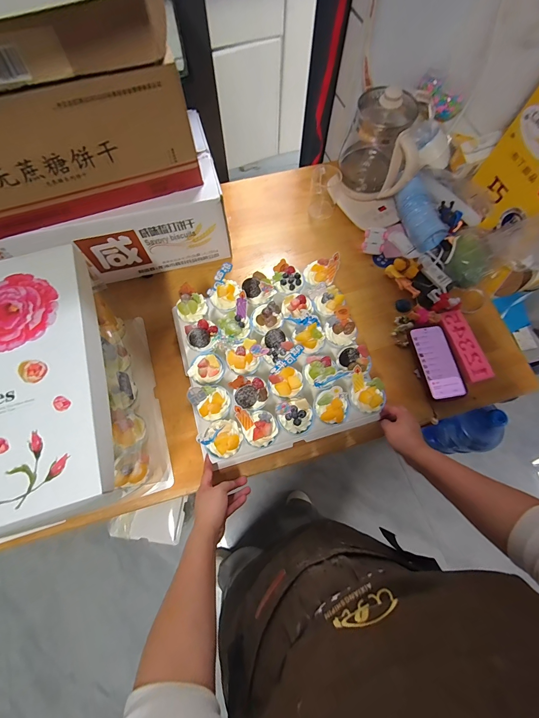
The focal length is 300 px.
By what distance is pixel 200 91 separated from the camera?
0.66 metres

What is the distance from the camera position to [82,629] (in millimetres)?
1094

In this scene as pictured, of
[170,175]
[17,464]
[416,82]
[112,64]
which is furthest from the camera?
[416,82]

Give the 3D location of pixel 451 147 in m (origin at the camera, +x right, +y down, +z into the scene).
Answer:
(0.422, -0.491, 0.703)

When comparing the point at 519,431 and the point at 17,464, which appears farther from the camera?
the point at 519,431

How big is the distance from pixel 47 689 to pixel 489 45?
2.18m

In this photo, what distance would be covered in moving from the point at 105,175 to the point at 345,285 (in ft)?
1.72

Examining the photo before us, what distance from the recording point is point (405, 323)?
68.2 centimetres

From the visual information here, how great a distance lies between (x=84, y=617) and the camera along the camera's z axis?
1.10 metres

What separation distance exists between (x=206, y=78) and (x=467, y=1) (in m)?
0.55

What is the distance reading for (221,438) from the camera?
20.35 inches

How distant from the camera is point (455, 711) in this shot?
147 millimetres

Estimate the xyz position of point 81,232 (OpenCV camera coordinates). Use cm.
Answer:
(-35.6, -24.0, 57.1)

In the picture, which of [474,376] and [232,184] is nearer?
[474,376]

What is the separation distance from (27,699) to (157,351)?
4.402 feet

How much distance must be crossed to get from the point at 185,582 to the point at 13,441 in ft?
0.87

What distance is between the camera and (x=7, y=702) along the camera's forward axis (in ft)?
3.29

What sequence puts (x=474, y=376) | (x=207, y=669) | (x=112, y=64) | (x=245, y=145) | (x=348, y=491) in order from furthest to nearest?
(x=245, y=145) > (x=348, y=491) > (x=474, y=376) > (x=112, y=64) > (x=207, y=669)

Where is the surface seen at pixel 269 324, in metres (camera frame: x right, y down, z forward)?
(0.000, -0.068, 0.602)

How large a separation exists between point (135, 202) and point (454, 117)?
73.9 cm

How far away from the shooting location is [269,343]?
1.913 ft

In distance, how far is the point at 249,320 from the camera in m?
0.61

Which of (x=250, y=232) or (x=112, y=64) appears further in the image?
(x=250, y=232)
